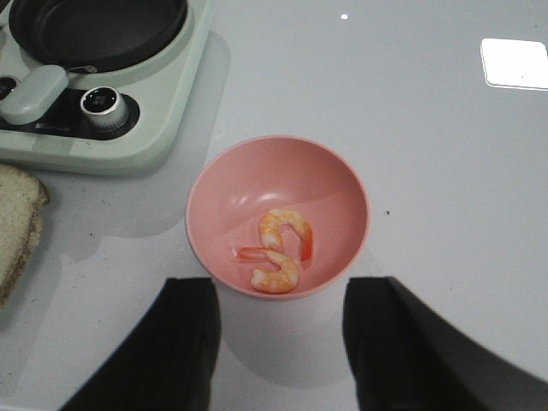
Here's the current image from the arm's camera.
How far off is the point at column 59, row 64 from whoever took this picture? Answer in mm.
369 mm

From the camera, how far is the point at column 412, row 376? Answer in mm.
77 mm

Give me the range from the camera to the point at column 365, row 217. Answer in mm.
310 mm

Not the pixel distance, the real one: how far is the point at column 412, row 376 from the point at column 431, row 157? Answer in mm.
352 mm

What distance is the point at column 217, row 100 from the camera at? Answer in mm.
441 mm

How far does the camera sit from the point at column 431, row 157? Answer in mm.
399 mm

